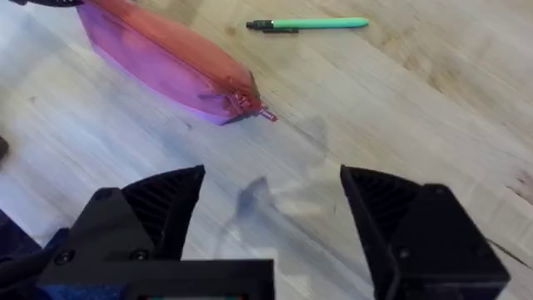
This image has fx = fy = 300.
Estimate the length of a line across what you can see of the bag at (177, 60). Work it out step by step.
True size ~ 7.8 cm
Endpoints: (160, 92), (194, 32)
Size in pixels = sqrt((194 - 160)**2 + (92 - 32)**2) = 69 px
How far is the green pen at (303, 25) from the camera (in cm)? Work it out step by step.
True size ~ 14.5 cm
Endpoints: (247, 27), (368, 23)
Size in pixels = sqrt((368 - 247)**2 + (27 - 23)**2) = 121 px
Distance from the camera = focal length * true size / size in pixels = 300 * 14.5 / 121 = 36.0 cm
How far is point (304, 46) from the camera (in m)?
0.37
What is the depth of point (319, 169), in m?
0.36
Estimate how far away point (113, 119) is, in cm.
39.2
